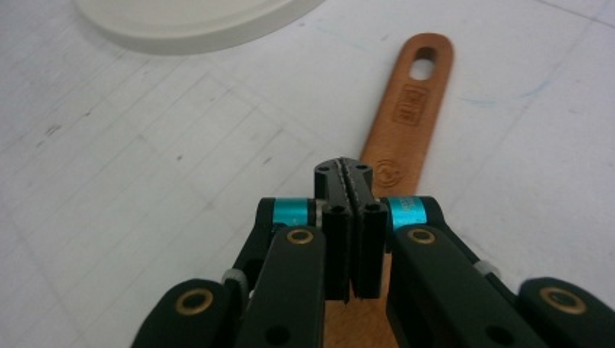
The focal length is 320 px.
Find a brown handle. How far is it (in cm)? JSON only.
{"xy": [396, 148], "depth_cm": 12.8}
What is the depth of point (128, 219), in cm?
14.3
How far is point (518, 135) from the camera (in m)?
0.128
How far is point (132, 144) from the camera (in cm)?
16.0
